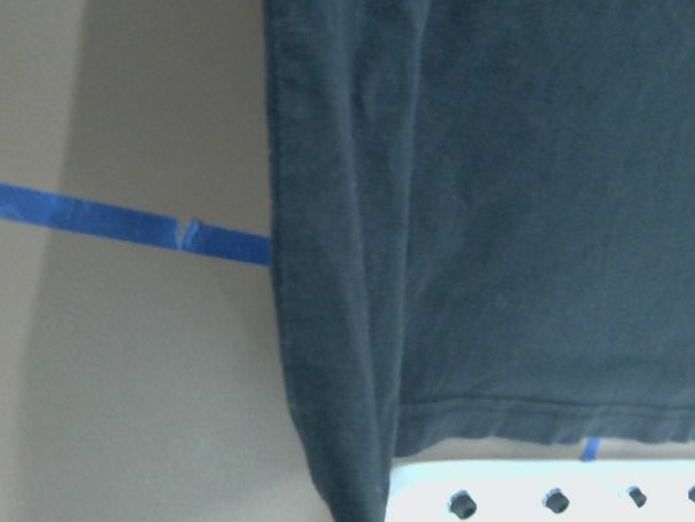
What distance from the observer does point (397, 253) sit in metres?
0.207

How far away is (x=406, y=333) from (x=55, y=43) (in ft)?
0.492

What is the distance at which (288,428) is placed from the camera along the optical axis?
9.14 inches

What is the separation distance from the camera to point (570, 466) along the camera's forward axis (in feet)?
1.003

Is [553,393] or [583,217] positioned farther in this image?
[553,393]

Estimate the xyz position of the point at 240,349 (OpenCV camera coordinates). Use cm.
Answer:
(-3.6, 3.0, 21.0)

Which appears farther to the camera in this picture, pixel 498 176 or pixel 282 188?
pixel 498 176

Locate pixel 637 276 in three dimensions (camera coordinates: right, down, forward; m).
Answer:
(0.126, 0.007, 0.277)

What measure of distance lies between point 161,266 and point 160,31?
6.8cm

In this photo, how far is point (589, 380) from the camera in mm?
283

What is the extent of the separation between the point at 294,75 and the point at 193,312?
81 mm

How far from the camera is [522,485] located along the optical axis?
28.8cm

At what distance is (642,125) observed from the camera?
25.0cm

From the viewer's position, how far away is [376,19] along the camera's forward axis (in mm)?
185

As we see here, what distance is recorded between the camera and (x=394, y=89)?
194mm

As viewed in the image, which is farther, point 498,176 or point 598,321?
point 598,321

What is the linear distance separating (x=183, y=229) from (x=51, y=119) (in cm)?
4.8

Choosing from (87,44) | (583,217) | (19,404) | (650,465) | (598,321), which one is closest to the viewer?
(87,44)

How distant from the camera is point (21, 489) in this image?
193 mm

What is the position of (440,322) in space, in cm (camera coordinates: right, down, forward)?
(3.5, 2.4, 24.0)

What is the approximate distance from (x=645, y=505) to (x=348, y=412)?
9.90 inches

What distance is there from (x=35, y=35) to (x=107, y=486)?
14.4 cm

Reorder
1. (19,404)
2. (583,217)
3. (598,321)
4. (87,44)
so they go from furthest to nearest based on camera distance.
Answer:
1. (598,321)
2. (583,217)
3. (19,404)
4. (87,44)
